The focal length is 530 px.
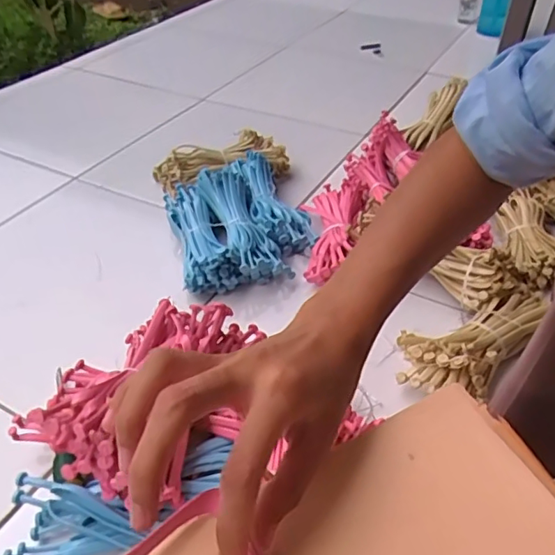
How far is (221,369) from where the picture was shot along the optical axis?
0.758 ft

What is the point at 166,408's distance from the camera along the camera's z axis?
8.13 inches

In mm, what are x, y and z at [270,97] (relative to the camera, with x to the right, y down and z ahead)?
(-18, -452, 1329)

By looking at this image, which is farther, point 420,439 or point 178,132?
point 178,132

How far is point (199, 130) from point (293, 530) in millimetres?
1047

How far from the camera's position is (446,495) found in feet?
0.859

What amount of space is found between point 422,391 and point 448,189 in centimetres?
29.2

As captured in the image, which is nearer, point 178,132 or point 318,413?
point 318,413

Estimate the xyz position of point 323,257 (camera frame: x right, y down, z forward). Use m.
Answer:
(0.061, -0.026, 0.705)

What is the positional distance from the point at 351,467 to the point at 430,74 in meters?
1.143

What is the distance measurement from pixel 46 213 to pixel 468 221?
0.690 m

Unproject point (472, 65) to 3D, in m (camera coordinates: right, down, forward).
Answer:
(0.532, -0.580, 1.448)

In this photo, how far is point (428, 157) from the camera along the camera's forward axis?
361 mm

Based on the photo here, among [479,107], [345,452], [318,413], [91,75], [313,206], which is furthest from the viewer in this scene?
[91,75]

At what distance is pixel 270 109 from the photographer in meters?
1.363

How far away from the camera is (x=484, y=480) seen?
0.264m

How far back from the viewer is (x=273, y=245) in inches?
28.33

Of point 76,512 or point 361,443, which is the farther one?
point 76,512

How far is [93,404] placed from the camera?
1.479ft

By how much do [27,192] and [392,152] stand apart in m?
0.649

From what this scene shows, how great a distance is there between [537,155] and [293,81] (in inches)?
46.81

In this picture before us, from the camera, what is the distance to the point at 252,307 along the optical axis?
728 mm

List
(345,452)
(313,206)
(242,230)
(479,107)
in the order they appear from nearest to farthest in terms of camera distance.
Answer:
(345,452), (479,107), (242,230), (313,206)
